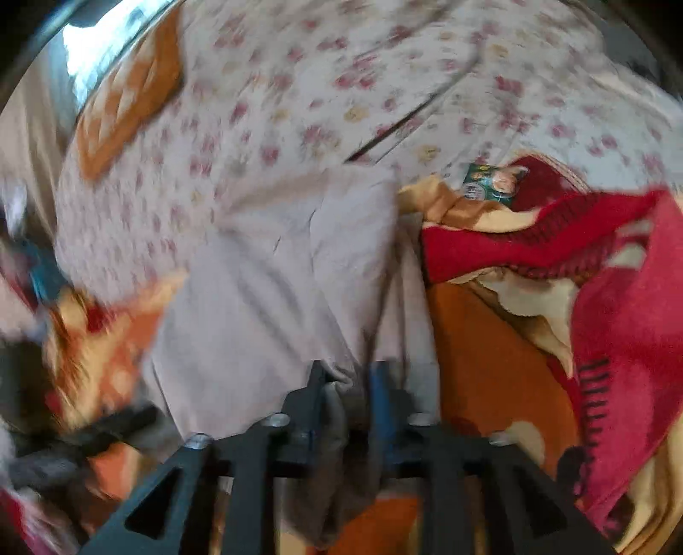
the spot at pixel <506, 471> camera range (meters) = 0.050
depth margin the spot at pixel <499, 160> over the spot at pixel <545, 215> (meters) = 0.069
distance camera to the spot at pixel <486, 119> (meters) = 0.230
